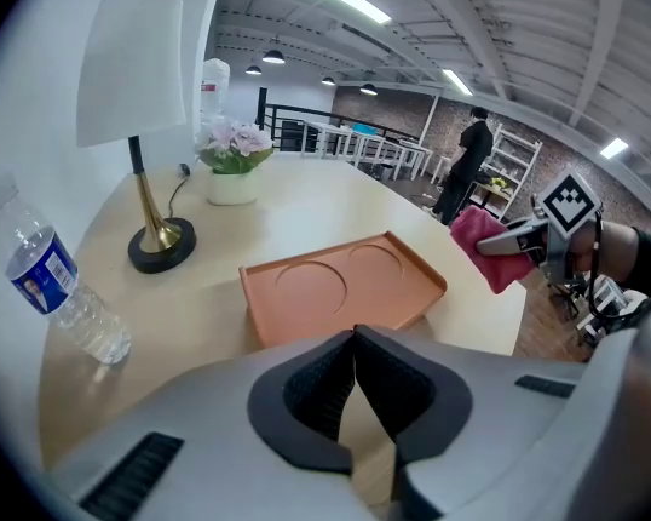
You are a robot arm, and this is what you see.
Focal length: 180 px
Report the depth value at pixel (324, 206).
0.502 metres
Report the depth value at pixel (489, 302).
0.322 metres
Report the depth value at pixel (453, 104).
3.070 metres
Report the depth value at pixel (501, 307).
0.313 metres
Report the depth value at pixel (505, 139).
2.482 metres
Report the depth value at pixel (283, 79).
3.866 metres
